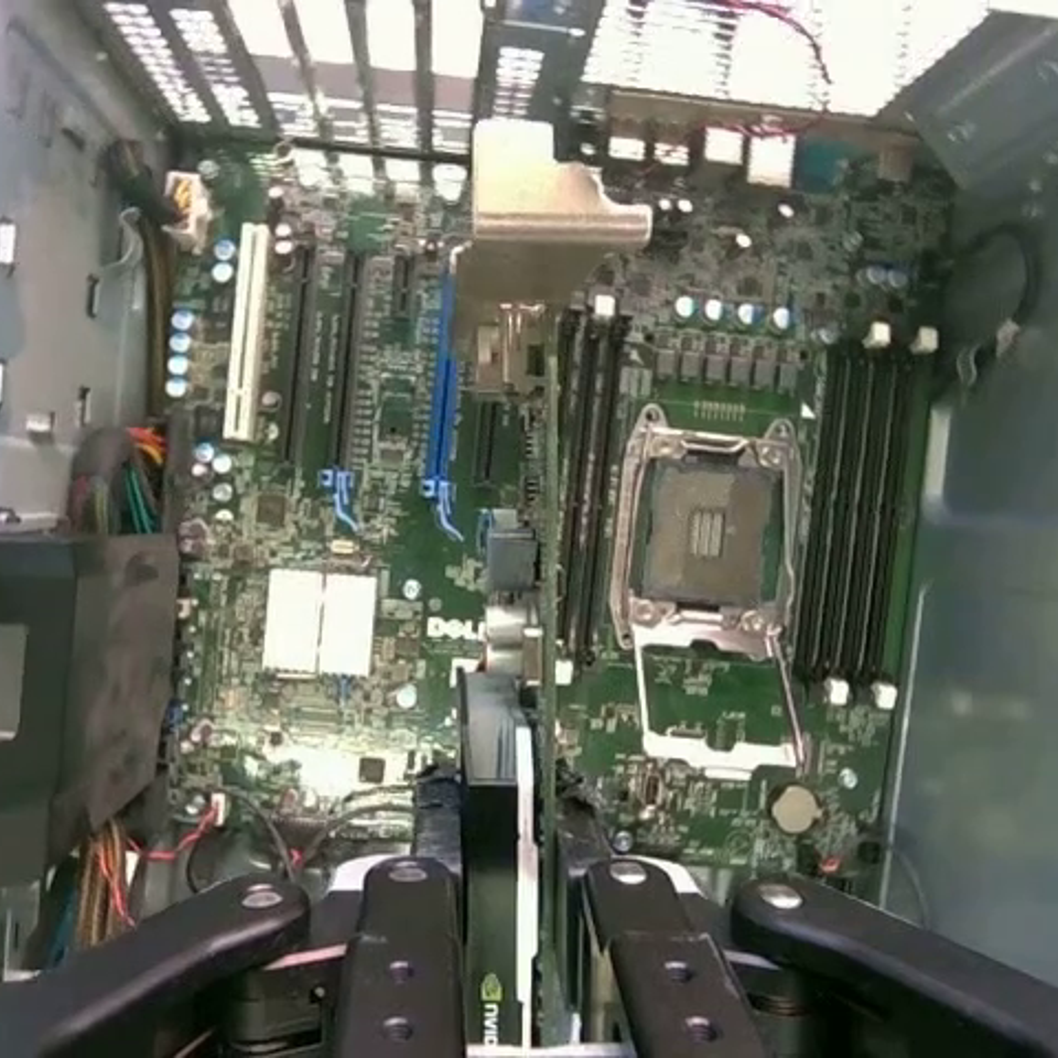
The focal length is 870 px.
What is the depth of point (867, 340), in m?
0.351
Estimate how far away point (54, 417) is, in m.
0.278
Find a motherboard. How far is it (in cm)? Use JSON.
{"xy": [741, 406], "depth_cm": 36.4}
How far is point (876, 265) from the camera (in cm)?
36.2
